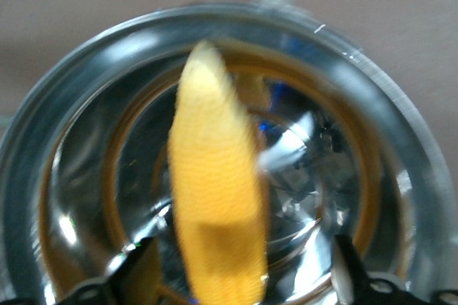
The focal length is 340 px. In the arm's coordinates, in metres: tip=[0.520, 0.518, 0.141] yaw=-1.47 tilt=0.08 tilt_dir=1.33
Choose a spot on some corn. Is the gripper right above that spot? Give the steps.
Corn: pixel (221, 227)
Where the gripper would land: (253, 223)
Error right in the image ≈ -0.018 m
Error up in the image ≈ 0.000 m
Image right, in the arm's axes = (cos(yaw), sin(yaw)) = (cos(-1.47), sin(-1.47)) = (0.101, -0.995)
Image up, in the arm's axes = (-sin(yaw), cos(yaw)) = (0.995, 0.101)
Move = error right × image right + error up × image up = -0.018 × (0.101, -0.995) + 0.000 × (0.995, 0.101) = (-0.002, 0.018) m
Target = tip + move = (0.520, 0.518) + (-0.002, 0.018) = (0.518, 0.536) m
Length of the move = √((-0.002)² + 0.018²) = 0.018 m
Lined up (within 0.02 m)? 0.018 < 0.02, so yes
